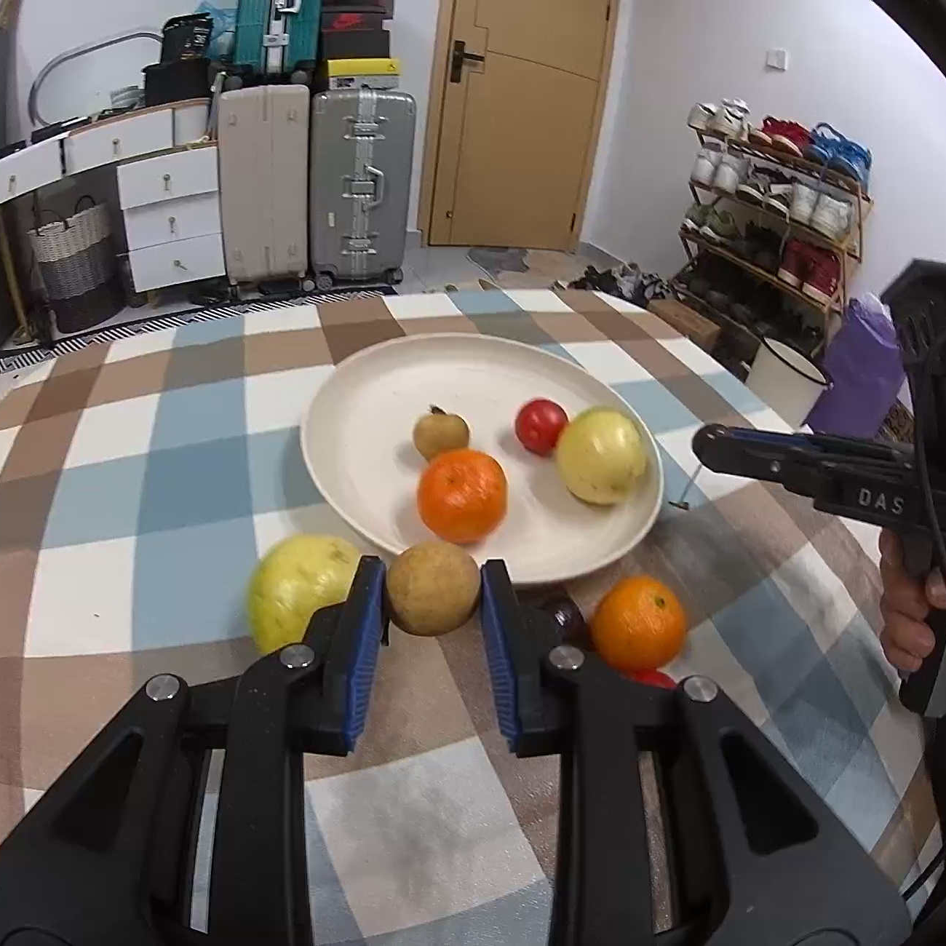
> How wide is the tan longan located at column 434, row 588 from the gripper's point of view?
2 centimeters
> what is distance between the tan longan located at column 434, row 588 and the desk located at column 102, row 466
23 centimeters
